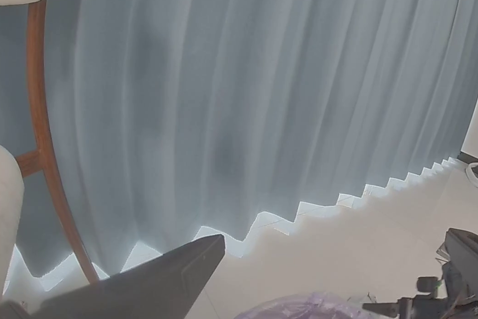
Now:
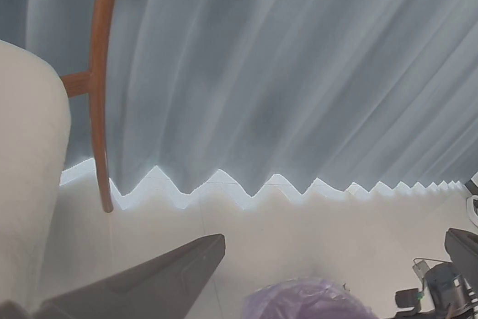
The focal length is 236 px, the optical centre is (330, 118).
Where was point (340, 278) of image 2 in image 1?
[362, 290]
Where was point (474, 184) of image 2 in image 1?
[465, 154]
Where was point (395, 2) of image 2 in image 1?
[305, 7]
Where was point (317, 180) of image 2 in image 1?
[302, 203]
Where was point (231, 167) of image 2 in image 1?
[213, 219]
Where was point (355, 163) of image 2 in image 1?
[332, 174]
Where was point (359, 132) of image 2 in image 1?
[324, 141]
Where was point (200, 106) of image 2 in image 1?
[154, 162]
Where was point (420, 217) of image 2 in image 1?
[424, 203]
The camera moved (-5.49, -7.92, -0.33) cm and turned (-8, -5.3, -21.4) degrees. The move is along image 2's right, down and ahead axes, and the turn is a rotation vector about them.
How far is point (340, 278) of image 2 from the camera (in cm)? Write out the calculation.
In image 1: (362, 290)
Lens distortion: too large to triangulate
Depth by eye: about 65.6 cm
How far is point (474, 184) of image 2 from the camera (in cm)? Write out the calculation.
In image 1: (465, 154)
Lens distortion: too large to triangulate
Depth by eye: about 190.7 cm
